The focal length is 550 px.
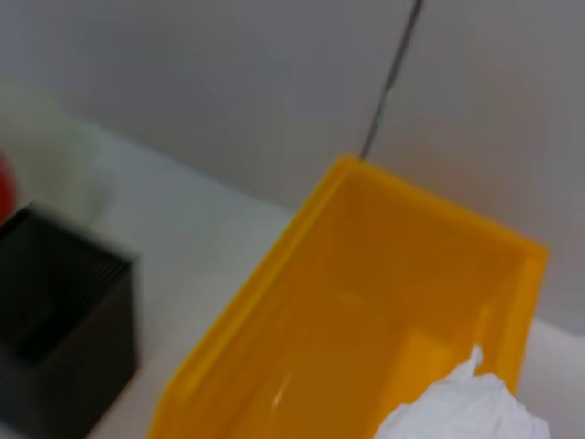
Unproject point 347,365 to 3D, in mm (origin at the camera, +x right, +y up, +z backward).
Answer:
(35, -102, -390)

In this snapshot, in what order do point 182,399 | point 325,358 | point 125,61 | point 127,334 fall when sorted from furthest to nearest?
point 125,61 > point 325,358 > point 127,334 > point 182,399

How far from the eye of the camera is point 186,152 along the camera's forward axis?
49.6 cm

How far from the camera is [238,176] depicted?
1.595 ft

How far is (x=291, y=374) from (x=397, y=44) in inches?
8.89

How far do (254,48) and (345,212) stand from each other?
0.133 metres

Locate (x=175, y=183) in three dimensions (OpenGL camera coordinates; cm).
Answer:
(-10.7, 3.3, -48.1)

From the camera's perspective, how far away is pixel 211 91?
1.430 ft

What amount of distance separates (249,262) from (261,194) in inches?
2.95

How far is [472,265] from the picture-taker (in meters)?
0.368

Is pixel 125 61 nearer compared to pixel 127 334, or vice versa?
pixel 127 334

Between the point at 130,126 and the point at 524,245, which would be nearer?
the point at 524,245

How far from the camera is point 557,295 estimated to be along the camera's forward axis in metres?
0.426

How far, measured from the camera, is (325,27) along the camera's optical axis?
357 mm

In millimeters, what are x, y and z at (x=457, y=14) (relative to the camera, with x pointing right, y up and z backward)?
(90, 117, -317)

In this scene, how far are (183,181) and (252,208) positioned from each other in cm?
6.6

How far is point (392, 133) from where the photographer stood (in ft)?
1.275

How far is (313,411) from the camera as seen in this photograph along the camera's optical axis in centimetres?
36.3

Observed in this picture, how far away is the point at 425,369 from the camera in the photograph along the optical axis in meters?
0.399

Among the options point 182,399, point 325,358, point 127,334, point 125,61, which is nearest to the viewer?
point 182,399

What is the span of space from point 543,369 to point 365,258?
0.520 ft

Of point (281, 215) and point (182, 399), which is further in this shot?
point (281, 215)

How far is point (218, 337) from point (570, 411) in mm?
280
